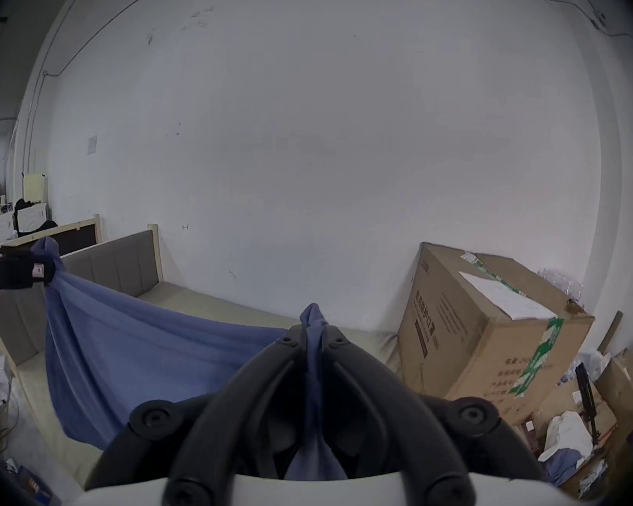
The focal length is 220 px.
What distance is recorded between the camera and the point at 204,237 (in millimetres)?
1121

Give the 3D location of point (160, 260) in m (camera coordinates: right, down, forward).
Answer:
(-1.047, 0.066, 1.240)

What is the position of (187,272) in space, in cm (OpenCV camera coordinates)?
(-80.3, 13.4, 122.1)

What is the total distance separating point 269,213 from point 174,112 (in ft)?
2.89

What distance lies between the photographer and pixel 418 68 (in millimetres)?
675

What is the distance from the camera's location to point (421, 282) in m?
0.86

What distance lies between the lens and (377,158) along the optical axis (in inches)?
33.44

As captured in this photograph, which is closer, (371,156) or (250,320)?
(371,156)

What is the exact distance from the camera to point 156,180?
108.1 centimetres

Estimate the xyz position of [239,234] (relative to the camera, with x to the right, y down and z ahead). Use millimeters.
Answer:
(-393, -90, 1073)

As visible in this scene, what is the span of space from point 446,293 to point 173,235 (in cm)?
141.7

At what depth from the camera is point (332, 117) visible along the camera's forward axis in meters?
0.83

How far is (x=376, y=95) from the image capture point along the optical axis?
0.76 meters

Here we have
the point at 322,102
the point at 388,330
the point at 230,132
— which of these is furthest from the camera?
the point at 388,330

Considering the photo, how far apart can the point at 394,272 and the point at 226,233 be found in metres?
0.86

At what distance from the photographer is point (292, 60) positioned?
0.76m

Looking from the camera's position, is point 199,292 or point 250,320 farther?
point 199,292

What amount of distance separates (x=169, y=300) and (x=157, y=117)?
3.738ft

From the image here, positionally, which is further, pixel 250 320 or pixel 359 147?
pixel 250 320

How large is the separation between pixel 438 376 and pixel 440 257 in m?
0.43

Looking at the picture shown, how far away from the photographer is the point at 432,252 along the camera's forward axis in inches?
31.74

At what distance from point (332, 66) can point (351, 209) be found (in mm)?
676

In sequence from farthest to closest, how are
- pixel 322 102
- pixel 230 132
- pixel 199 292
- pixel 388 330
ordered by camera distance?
pixel 199 292 > pixel 388 330 > pixel 230 132 > pixel 322 102
